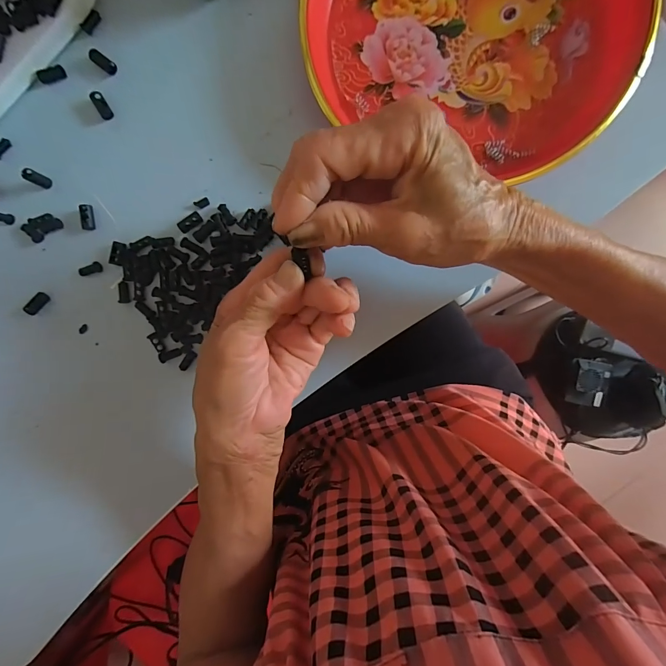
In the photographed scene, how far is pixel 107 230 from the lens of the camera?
276 millimetres

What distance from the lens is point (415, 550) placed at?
8.38 inches

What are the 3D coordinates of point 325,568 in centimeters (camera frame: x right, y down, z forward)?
(-0.5, 14.8, 22.4)

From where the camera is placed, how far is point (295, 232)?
0.17 meters

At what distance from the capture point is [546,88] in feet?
0.82

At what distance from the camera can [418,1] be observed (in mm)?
251

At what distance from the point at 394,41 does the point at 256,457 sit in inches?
11.82

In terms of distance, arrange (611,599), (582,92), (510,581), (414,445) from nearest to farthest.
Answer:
1. (611,599)
2. (510,581)
3. (582,92)
4. (414,445)

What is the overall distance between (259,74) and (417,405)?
33.4cm

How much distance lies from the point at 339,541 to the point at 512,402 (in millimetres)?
257

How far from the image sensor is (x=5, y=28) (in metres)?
0.26

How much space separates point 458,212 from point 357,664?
21.1 cm

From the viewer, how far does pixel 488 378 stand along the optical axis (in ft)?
1.40

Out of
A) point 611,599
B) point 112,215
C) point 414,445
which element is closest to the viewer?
point 611,599

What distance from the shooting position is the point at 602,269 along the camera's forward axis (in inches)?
7.33

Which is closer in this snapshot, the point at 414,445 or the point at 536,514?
the point at 536,514

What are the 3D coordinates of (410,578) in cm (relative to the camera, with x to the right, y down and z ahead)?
(4.1, 13.1, 19.0)

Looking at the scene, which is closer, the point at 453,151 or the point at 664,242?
the point at 453,151

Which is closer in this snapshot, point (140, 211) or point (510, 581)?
point (510, 581)

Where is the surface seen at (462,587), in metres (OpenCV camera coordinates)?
(0.064, 0.125, 0.176)

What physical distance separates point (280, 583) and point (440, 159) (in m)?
0.28

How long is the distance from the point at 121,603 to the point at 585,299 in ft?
2.36

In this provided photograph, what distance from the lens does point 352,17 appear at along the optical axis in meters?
0.25
